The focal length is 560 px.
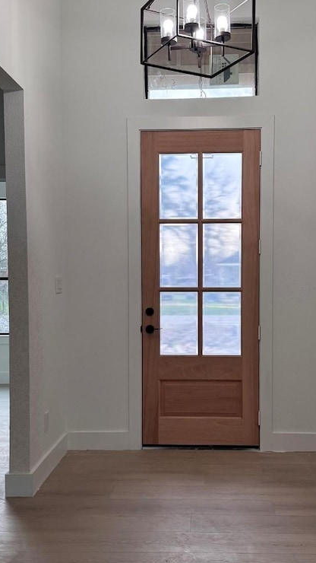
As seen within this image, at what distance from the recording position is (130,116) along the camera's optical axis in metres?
4.09

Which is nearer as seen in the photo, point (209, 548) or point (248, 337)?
point (209, 548)

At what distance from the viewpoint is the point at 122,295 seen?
13.5 feet

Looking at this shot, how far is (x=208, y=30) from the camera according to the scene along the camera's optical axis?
3.27 meters

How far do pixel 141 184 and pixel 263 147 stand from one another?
0.91 m

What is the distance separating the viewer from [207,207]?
408 cm

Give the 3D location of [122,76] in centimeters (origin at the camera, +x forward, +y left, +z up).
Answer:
(409, 25, 146)

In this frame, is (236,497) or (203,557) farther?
(236,497)

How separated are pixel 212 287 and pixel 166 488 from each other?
4.80ft

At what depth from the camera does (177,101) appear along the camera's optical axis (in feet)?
13.3

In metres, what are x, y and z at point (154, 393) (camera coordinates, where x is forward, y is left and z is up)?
(4.10, 0.02, -0.82)

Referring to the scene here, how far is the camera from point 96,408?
13.6ft

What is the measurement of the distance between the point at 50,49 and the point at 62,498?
2870mm

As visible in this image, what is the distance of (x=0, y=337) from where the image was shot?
22.7 ft

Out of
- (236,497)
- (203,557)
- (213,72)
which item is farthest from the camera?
(213,72)

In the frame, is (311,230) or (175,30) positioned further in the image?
(311,230)

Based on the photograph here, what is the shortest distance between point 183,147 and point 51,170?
952mm

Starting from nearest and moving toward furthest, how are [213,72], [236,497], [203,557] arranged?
[203,557] < [236,497] < [213,72]

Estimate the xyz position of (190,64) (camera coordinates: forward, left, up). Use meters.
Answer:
(4.01, -0.23, 1.52)

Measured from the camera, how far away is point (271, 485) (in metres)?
3.33

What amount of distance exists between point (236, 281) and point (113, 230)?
97 cm

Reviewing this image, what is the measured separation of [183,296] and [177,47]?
1.78 metres

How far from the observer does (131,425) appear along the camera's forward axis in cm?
411
